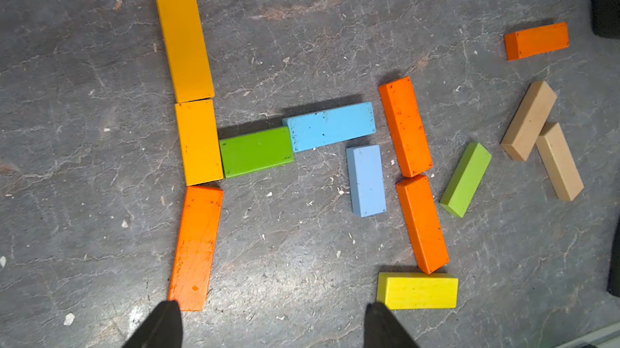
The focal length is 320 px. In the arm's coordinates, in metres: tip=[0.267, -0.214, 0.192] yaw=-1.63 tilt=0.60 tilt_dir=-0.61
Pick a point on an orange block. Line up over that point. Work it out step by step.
Orange block: at (203, 197)
Spot straight below the gripper: (198, 214)
Offset right in the image ≈ 0.003 m
Offset up in the image ≈ 0.011 m
Image right, in the arm's axes = (cos(yaw), sin(yaw)) = (cos(-1.63), sin(-1.63)) = (-0.059, -0.998)
Image up, in the arm's axes = (-sin(yaw), cos(yaw)) = (0.998, -0.059)
Move = offset right × image right + offset up × image up = 0.003 × (-0.059, -0.998) + 0.011 × (0.998, -0.059) = (0.011, -0.004) m
Target = tip + move = (0.267, -0.214) + (0.011, -0.004) = (0.278, -0.218) m
Distance to move = √(0.011² + (-0.004)²) = 0.012 m
Lined up to begin with (within 0.02 m)? 0.012 < 0.02, so yes
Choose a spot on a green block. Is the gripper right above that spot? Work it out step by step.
Green block: at (257, 151)
Spot straight below the gripper: (198, 214)
Offset right in the image ≈ 0.047 m
Offset up in the image ≈ 0.045 m
Image right, in the arm's axes = (cos(yaw), sin(yaw)) = (cos(-1.63), sin(-1.63)) = (-0.059, -0.998)
Image up, in the arm's axes = (-sin(yaw), cos(yaw)) = (0.998, -0.059)
Move = offset right × image right + offset up × image up = 0.047 × (-0.059, -0.998) + 0.045 × (0.998, -0.059) = (0.042, -0.050) m
Target = tip + move = (0.267, -0.214) + (0.042, -0.050) = (0.309, -0.264) m
Distance to move = √(0.042² + (-0.050)²) = 0.065 m
Lined up (within 0.02 m)? 0.065 ≥ 0.02, so no
